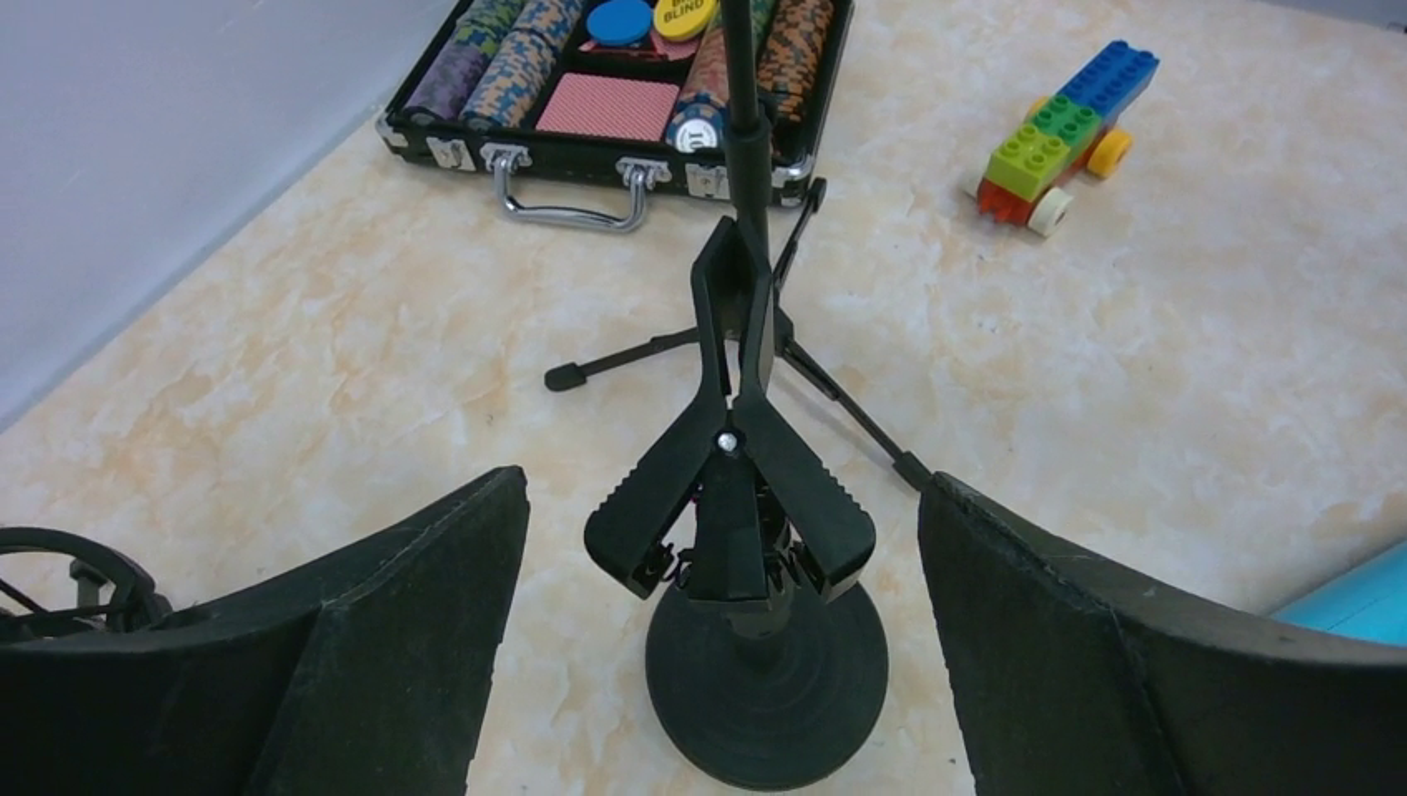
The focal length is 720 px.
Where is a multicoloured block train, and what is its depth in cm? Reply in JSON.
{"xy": [1067, 140], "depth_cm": 40.4}
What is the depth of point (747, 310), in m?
0.146
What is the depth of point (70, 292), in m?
0.464
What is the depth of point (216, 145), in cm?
49.8
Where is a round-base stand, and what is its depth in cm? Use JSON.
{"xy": [769, 703], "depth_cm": 30.7}
